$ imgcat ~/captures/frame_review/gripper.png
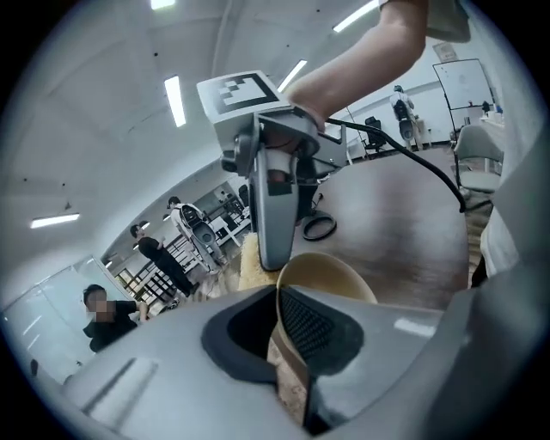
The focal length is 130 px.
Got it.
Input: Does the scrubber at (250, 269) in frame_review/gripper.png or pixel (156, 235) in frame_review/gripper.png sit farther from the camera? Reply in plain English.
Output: That would be pixel (156, 235) in frame_review/gripper.png.
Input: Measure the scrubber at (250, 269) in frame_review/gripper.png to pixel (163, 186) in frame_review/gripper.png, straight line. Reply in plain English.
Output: My estimate is 3.74 m.
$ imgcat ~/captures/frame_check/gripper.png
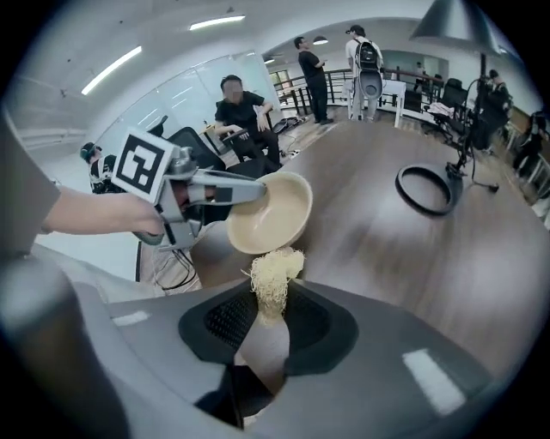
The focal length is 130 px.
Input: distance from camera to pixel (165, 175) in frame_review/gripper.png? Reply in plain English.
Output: Roughly 2.50 m.
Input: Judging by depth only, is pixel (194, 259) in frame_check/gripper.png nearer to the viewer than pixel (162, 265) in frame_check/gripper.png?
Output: yep
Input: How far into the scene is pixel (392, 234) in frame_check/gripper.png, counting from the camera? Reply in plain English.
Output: Looks like 0.17 m.
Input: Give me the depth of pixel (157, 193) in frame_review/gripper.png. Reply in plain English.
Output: 2.46 m.
